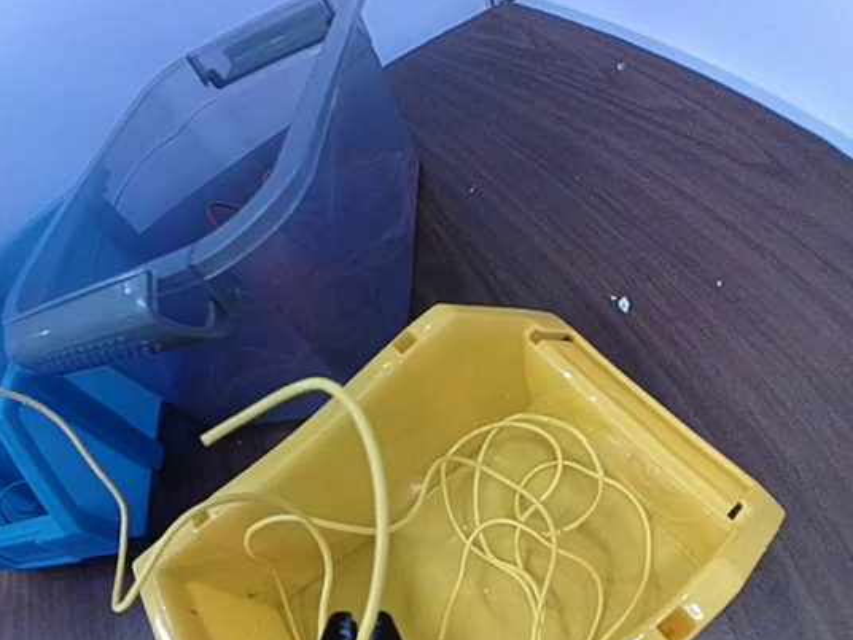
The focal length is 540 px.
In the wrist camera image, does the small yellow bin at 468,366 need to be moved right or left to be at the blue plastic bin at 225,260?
left
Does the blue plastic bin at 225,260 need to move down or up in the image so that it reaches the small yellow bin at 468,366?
down
